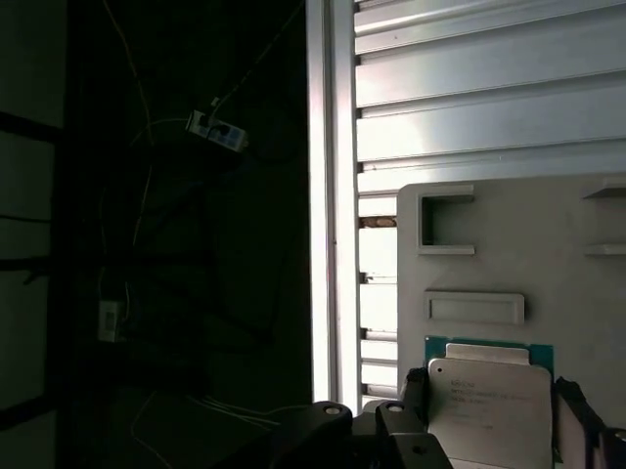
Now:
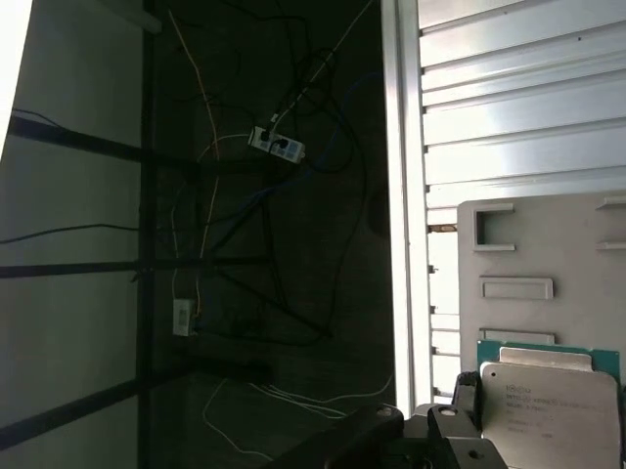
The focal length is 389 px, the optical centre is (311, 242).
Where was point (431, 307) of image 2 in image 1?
[362, 329]
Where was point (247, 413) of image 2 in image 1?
[180, 428]
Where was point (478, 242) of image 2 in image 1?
[424, 242]
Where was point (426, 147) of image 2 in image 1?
[359, 110]
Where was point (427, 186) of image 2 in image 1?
[359, 164]
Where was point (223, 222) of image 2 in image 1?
[156, 215]
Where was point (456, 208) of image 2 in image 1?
[396, 194]
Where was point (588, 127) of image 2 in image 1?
[572, 86]
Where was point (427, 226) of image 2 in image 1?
[358, 218]
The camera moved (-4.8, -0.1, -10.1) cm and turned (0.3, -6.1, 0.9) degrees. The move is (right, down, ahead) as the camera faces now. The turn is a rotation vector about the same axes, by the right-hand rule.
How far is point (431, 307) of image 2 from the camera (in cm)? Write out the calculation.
Same point in image 1: (362, 329)
Lens distortion: small
Without the rotation = (362, 329) rotated by (-0.3, 6.1, -0.9) degrees = (406, 332)
Shift in x = 406 − 431 = -25 px
Pixels from centre = 406 − 311 = 95 px
Depth = (focal length × move right − pixels from centre × move ahead) / shift = (389 × (-4.8) − 95 × (-10.1)) / (-25) = (-1867.2 − (-959.5)) / (-25) = -907.7 / (-25) = 36.3 cm
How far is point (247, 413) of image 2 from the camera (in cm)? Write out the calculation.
Same point in image 1: (180, 428)
Lens distortion: small
Without the rotation = (180, 428) rotated by (-0.3, 6.1, -0.9) degrees = (227, 427)
Shift in x = 227 − 247 = -20 px
Pixels from centre = 227 − 311 = -84 px
Depth = (focal length × move right − pixels from centre × move ahead) / shift = (389 × (-4.8) − (-84) × (-10.1)) / (-20) = (-1867.2 − 848.4) / (-20) = -2715.6 / (-20) = 135.8 cm
